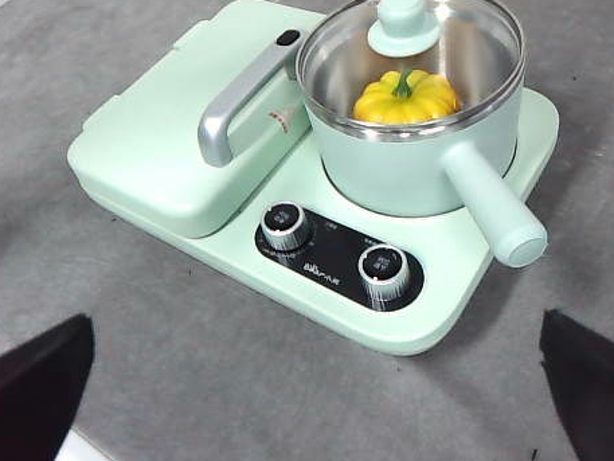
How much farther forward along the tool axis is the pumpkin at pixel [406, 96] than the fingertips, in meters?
0.335 m more.
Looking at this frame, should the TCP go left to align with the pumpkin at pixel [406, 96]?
no
